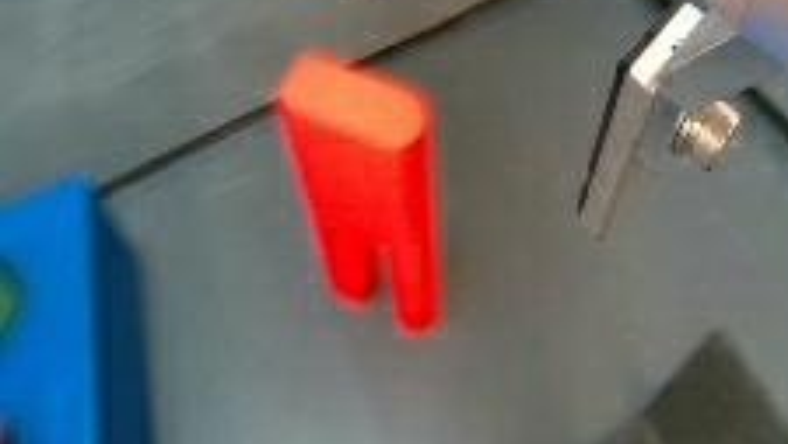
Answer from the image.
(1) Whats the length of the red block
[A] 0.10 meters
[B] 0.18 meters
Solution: A
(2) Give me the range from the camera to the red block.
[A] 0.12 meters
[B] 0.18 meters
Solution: B
